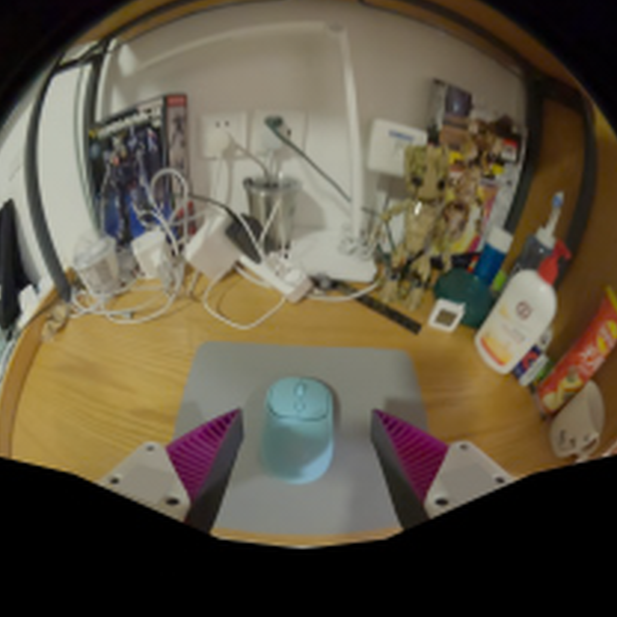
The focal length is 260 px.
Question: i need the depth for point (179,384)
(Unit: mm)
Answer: about 255 mm

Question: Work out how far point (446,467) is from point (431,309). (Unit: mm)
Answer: about 335 mm

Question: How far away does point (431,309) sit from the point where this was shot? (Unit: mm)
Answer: about 378 mm

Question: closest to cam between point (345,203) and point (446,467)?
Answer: point (446,467)

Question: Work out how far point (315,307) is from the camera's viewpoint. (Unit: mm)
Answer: about 361 mm

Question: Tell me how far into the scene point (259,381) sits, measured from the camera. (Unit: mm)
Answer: about 269 mm

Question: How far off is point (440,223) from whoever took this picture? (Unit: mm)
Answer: about 355 mm

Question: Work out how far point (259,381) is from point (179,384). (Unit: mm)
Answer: about 92 mm

